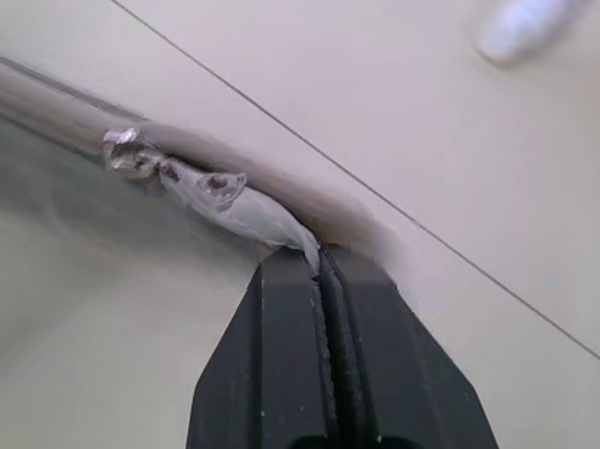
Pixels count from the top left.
closest to cam between point (x=508, y=71) and point (x=360, y=275)? Tell me briefly.
=> That would be point (x=360, y=275).
Where along the depth axis is point (x=140, y=147), counting from the camera, in mm? Tell me briefly.
=> Its depth is about 92 mm.
How far apart, point to point, are point (x=318, y=361) and point (x=459, y=377), in mm? Tell me briefly.
=> Roughly 16 mm in a straight line.
From the camera, how far is point (x=318, y=361), in mm? Tell me briefly.
=> 65 mm.
Estimate the camera's range to point (x=366, y=284). [mm] Tell me briefly.
=> It's 76 mm away.
Range to point (x=236, y=344), in mm? Tell me briefly.
=> 67 mm.
distance point (x=236, y=344) and point (x=366, y=284)
[mm] Tell me briefly.
=> 19 mm or so.
